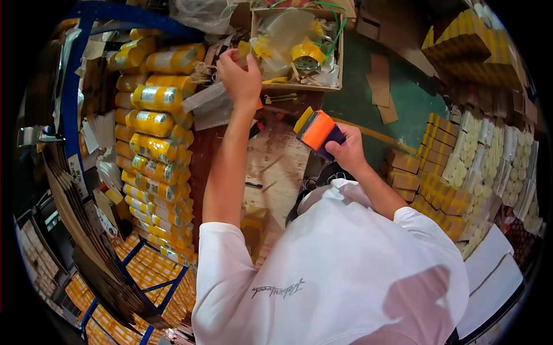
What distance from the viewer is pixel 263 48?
1.227 ft

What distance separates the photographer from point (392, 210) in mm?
340

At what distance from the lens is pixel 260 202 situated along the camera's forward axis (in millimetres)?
887

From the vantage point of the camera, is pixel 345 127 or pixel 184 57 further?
pixel 184 57

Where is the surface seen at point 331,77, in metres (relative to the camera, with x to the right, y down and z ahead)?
(0.142, -0.282, 0.424)

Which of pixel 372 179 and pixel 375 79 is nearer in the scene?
pixel 372 179

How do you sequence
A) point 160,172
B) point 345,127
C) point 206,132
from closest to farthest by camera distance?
point 345,127 → point 160,172 → point 206,132

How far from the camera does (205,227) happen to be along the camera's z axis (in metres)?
0.300

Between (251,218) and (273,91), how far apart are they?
54.9 cm

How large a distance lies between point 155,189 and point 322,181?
0.720 metres

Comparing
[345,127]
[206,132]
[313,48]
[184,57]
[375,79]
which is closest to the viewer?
[345,127]

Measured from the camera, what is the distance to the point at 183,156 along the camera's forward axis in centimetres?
71.4

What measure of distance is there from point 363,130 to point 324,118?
1215 mm

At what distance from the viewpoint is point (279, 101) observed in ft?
2.189

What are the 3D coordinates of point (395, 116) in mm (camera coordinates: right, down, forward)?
(988, -526, 1222)

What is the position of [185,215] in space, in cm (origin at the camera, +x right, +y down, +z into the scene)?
(-52.8, 21.0, 86.7)

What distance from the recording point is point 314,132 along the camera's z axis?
0.851ft

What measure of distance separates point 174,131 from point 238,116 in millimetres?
451

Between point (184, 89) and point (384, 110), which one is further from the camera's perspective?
point (384, 110)

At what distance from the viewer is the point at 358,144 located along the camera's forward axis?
0.315m

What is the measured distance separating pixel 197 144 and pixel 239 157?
0.560 m

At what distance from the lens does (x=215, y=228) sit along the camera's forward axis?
29.5 cm

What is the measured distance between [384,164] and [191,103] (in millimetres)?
1459
